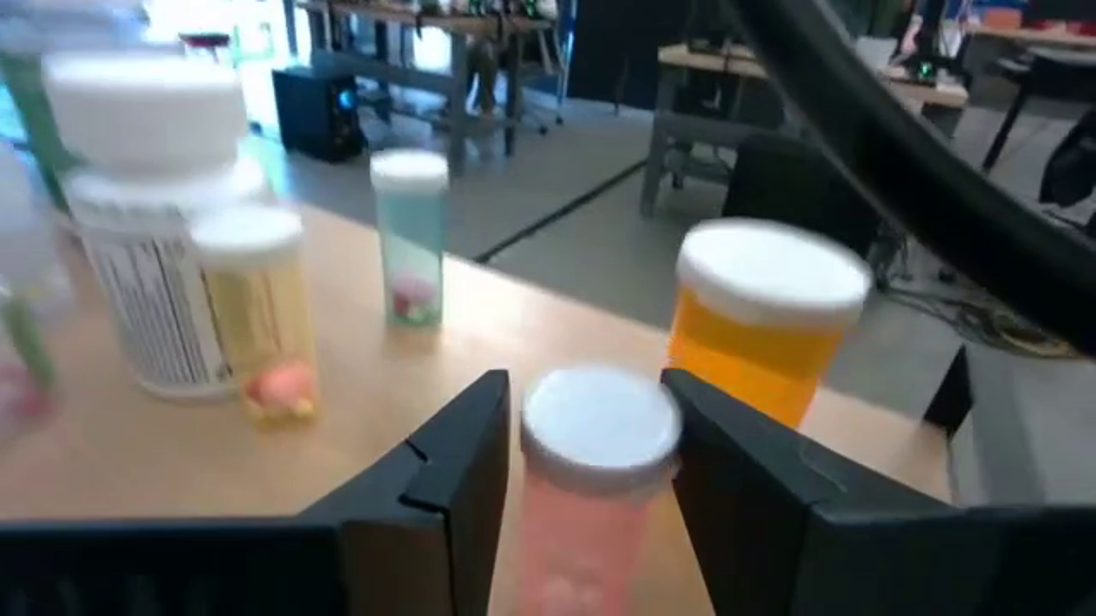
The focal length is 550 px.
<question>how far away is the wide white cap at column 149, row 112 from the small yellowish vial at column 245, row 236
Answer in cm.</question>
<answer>3.3 cm</answer>
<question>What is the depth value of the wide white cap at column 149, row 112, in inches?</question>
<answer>4.8 in</answer>
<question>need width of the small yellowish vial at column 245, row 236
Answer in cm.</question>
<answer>2.3 cm</answer>
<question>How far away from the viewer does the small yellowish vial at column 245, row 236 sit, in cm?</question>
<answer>13.3 cm</answer>
